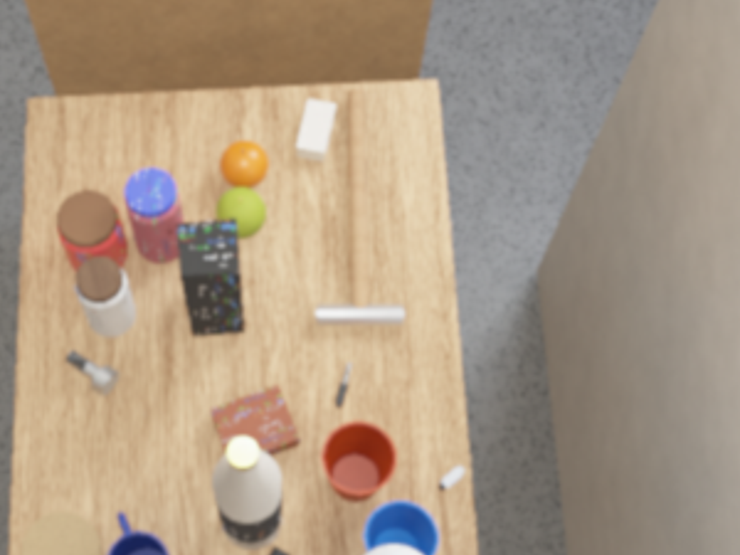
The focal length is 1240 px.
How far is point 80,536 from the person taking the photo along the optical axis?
147.3 centimetres

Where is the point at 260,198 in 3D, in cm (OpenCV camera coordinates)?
(-14.3, -10.3, 162.6)

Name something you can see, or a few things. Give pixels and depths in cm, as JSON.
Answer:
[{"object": "bottle", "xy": [247, 497], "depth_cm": 129.3}, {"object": "hammer", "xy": [358, 233], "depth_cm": 163.9}, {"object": "jar", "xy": [104, 297], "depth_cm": 147.5}, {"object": "cup", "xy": [403, 529], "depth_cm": 150.1}]

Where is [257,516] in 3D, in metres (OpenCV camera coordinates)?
(-0.120, 0.260, 1.330)

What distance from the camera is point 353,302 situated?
63.05 inches

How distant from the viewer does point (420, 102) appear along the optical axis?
1.75m

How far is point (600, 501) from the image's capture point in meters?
1.97

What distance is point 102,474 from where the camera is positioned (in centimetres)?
151.1

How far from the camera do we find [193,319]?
1.54m

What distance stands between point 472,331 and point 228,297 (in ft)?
3.10

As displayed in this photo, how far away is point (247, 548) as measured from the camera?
1477 millimetres

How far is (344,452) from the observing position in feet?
4.99
